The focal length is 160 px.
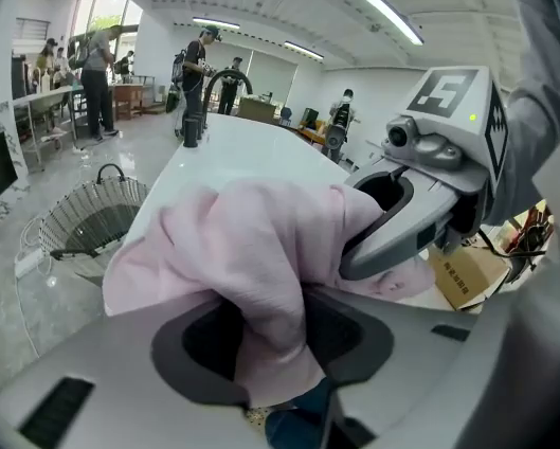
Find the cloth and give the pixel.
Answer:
[250, 257]

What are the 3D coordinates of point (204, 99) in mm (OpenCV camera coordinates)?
(-338, -566, 554)

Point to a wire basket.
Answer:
(91, 219)

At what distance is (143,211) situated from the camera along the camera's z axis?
203mm

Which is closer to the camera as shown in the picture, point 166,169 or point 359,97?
point 166,169

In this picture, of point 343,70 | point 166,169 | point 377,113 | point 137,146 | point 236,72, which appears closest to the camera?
point 166,169

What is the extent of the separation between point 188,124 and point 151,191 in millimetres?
275

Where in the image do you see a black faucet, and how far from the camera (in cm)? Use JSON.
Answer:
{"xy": [191, 135], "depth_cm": 40.3}

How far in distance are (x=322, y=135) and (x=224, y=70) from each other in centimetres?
355.3

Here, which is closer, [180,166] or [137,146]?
[180,166]

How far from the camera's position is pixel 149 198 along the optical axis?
227mm

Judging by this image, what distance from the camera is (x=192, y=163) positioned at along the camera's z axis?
36.0 cm

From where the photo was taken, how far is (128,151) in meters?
1.307

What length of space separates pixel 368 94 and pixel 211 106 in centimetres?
495.2

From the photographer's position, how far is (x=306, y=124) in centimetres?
501.4

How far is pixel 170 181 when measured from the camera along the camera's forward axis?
0.280 meters

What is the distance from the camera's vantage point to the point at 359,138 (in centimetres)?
365.8

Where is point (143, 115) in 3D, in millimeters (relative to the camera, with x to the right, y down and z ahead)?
(-3265, -2544, 2553)

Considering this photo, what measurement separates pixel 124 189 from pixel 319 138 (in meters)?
4.106

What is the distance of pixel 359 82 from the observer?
328.4 cm
